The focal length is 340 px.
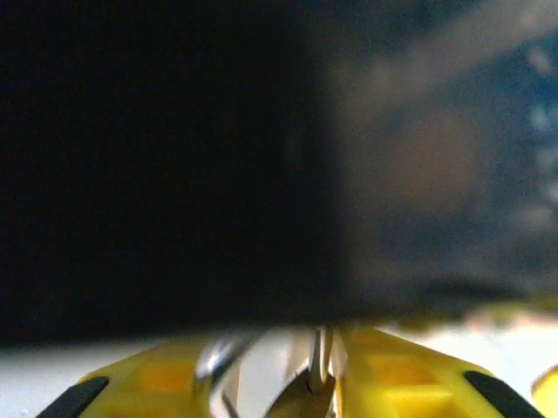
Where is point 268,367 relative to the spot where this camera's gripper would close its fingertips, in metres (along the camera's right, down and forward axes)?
(-0.005, 0.013, 0.009)

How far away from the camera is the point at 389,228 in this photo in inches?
5.34

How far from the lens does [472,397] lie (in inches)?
2.19

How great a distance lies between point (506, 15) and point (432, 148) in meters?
0.105

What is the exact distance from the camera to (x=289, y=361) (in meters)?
0.107

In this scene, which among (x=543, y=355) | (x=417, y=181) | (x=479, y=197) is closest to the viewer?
(x=417, y=181)

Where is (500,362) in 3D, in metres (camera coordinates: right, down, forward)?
(0.111, 0.078, 0.171)

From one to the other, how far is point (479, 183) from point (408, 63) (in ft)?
0.232

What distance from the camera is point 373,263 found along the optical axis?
12.9 cm

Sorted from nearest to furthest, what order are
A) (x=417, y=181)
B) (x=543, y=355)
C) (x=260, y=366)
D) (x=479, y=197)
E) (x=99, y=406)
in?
(x=99, y=406) < (x=260, y=366) < (x=417, y=181) < (x=479, y=197) < (x=543, y=355)

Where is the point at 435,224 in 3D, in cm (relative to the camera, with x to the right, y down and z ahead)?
(6.9, 0.7, 15.1)

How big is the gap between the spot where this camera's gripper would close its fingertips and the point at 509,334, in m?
0.147

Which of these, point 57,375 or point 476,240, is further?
point 476,240

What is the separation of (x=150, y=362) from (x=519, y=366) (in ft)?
0.636

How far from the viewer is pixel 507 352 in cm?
17.5

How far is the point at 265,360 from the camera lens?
0.102m

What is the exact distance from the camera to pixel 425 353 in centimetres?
7.0

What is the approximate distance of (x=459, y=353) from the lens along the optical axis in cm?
15.4

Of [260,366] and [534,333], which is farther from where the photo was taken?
[534,333]

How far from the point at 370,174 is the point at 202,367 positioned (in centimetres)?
9.1

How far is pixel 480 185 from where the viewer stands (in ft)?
0.551

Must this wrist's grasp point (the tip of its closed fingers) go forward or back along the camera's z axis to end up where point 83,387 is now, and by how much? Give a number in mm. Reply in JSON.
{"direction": "back", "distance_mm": 34}

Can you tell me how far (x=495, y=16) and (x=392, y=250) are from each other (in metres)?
0.146

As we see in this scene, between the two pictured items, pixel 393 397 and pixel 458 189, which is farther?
pixel 458 189

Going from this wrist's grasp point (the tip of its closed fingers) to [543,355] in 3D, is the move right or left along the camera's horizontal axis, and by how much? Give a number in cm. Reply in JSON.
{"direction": "right", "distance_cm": 14.8}

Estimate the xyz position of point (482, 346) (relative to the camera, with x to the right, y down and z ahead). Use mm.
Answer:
(98, 66, 164)

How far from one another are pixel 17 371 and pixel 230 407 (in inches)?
1.90
